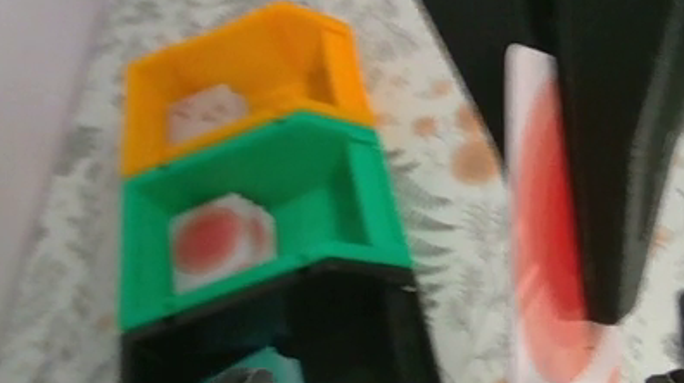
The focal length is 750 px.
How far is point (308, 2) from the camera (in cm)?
70.8
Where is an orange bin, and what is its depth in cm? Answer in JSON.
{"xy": [280, 56], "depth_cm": 62.5}
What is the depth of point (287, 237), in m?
0.56
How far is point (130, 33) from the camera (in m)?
0.76
